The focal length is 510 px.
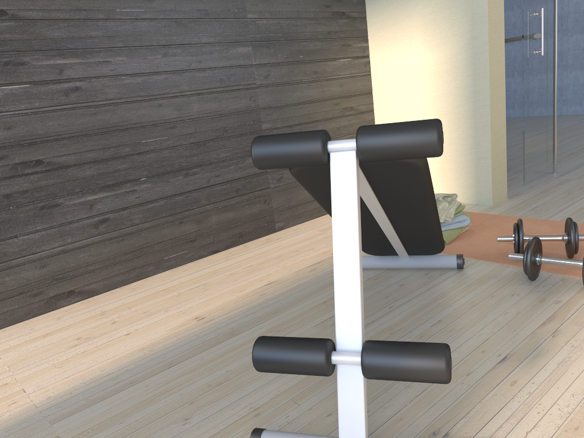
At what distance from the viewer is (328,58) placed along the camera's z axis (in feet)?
10.9

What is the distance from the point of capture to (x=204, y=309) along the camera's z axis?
213 centimetres

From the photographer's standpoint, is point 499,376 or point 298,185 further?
point 298,185

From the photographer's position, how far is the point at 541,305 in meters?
1.80

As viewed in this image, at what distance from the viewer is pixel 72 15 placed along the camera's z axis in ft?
7.37

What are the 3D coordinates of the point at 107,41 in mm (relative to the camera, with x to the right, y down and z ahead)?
(-861, -826, 2360)

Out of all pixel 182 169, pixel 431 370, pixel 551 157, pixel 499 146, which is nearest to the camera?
pixel 431 370

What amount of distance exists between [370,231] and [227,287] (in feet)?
2.70

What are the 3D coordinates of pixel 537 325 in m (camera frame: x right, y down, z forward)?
(0.81, 0.35, 1.67)

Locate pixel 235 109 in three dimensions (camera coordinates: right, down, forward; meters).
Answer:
(-0.32, -0.62, 2.87)

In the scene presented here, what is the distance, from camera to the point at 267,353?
1.14 metres

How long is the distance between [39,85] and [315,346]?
1.79 meters

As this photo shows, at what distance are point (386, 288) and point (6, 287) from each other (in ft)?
5.35

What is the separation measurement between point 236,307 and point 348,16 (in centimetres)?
223

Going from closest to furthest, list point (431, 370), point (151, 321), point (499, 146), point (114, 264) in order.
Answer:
point (431, 370) → point (151, 321) → point (114, 264) → point (499, 146)

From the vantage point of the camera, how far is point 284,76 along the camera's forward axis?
3079mm

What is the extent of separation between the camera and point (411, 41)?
3293 millimetres

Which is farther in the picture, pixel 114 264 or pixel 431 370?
pixel 114 264

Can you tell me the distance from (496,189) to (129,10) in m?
2.34

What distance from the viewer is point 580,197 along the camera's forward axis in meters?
3.10

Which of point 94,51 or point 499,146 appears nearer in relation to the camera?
point 94,51

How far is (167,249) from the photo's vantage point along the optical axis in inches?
105

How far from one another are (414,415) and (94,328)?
137cm
